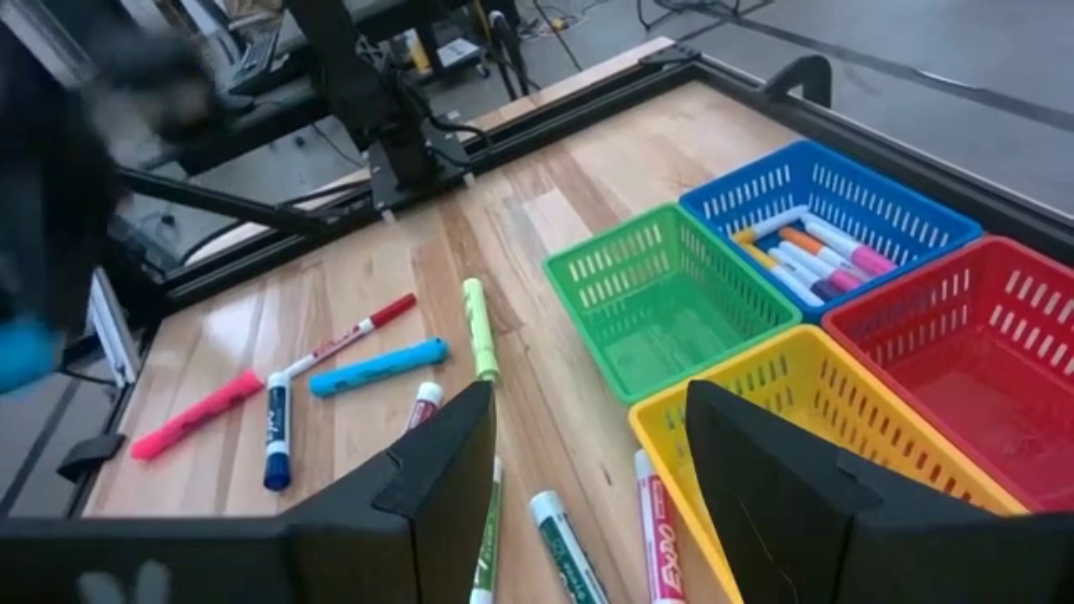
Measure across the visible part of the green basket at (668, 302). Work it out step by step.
True size ~ 12.9 cm
Edges: (582, 335), (739, 258)
Apparent size = sqrt((739 - 582)**2 + (335 - 258)**2) = 175 px
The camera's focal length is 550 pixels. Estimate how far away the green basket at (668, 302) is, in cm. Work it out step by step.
Distance from the camera = focal length * true size / apparent size = 550 * 12.9 / 175 = 40.5 cm
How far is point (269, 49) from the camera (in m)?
1.097
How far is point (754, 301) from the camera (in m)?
0.338
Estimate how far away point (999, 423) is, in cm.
27.9
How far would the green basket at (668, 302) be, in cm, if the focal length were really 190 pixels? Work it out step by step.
Distance from the camera = focal length * true size / apparent size = 190 * 12.9 / 175 = 14.0 cm
